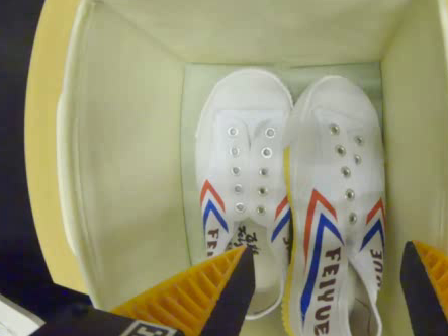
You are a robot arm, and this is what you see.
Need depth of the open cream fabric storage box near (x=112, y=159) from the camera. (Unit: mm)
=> Roughly 208 mm
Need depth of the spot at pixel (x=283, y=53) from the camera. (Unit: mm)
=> Roughly 253 mm
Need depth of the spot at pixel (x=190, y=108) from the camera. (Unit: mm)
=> Roughly 311 mm
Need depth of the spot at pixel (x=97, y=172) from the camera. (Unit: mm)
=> Roughly 191 mm
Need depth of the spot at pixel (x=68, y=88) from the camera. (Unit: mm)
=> Roughly 161 mm
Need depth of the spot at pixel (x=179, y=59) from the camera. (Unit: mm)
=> Roughly 288 mm
